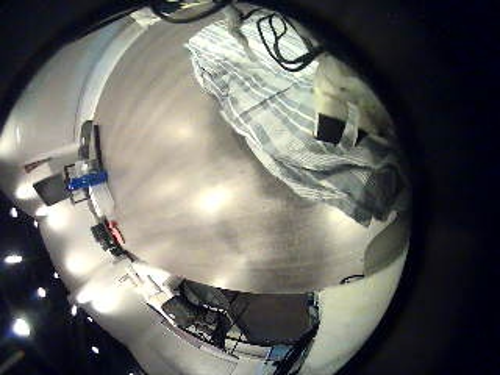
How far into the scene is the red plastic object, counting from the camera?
724 millimetres
